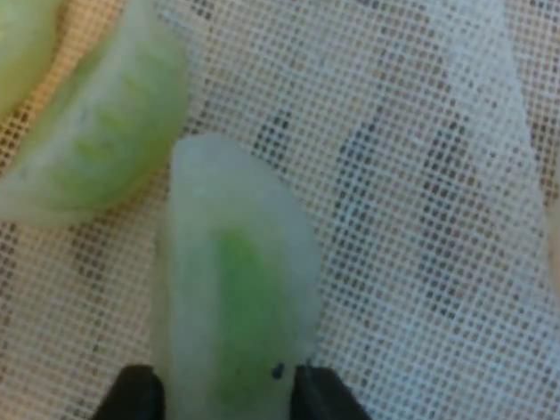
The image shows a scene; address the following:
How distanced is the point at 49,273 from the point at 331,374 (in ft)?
0.146

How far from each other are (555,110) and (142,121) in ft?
0.215

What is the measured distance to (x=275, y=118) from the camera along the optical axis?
5.00 inches

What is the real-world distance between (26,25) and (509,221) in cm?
7.7

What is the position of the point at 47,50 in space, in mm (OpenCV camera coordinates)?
(-34, -23, 116)

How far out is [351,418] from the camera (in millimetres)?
99

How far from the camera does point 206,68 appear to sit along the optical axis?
0.417ft

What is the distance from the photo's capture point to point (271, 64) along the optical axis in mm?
128

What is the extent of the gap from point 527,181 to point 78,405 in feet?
0.251

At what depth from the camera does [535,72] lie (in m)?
0.133

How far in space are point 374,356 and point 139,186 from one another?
0.145ft

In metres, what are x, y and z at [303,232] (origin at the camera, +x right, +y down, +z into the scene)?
(0.003, 0.003, 0.122)

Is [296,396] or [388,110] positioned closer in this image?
[296,396]

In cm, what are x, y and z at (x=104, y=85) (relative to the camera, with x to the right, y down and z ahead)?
(-2.5, -1.8, 11.4)

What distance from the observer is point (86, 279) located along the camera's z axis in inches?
4.70

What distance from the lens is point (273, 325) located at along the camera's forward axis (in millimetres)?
113

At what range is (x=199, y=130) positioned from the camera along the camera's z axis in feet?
0.410

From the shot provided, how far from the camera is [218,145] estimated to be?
0.123 m

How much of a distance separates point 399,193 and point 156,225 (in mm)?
38
